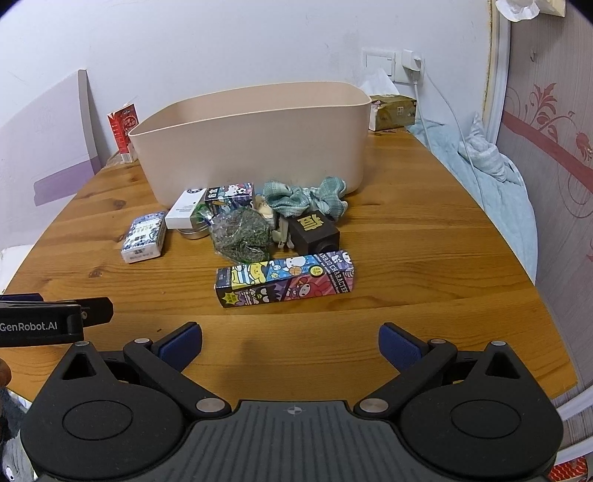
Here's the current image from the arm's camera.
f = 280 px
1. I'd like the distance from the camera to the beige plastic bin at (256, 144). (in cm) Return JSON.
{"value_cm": 26.5}
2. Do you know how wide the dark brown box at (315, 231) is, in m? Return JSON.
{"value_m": 0.043}
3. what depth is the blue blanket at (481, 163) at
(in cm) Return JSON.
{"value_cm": 49.8}
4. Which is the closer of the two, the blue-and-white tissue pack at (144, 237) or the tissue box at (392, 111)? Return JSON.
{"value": "blue-and-white tissue pack"}
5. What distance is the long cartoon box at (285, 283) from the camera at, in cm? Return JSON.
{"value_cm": 21.7}
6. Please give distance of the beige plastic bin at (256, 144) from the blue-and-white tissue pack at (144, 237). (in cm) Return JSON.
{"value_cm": 15.6}
